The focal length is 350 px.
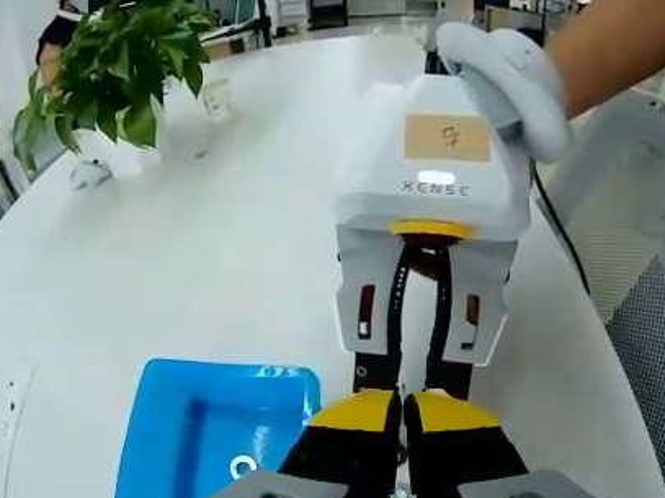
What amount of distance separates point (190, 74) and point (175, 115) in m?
0.37

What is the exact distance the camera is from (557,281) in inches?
10.05

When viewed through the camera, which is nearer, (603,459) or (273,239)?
(603,459)

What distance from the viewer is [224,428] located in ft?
0.69

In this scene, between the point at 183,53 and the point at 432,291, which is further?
the point at 183,53

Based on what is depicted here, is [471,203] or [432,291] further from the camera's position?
[432,291]

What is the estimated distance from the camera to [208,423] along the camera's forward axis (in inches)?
8.46

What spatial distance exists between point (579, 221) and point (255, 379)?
1.115 feet

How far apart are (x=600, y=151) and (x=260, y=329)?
369 mm

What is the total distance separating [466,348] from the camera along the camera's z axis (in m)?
0.15

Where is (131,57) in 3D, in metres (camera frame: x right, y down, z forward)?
(-0.284, -0.243, 0.353)

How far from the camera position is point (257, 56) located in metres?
1.32

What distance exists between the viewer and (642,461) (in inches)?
4.94

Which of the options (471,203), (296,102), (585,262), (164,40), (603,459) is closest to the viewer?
(471,203)

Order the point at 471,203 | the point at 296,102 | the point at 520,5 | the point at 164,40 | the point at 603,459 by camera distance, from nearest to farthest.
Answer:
the point at 471,203
the point at 603,459
the point at 164,40
the point at 296,102
the point at 520,5

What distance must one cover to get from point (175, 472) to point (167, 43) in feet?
1.70

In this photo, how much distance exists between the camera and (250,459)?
0.628 feet

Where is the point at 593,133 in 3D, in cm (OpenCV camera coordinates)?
(26.5, -12.2, 26.7)

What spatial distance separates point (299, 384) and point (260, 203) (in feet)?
0.89

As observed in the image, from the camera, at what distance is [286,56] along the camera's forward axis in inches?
46.46

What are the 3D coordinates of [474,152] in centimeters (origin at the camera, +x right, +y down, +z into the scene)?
(4.1, -2.8, 9.2)

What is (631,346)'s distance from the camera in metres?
0.21

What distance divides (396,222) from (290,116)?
585 millimetres
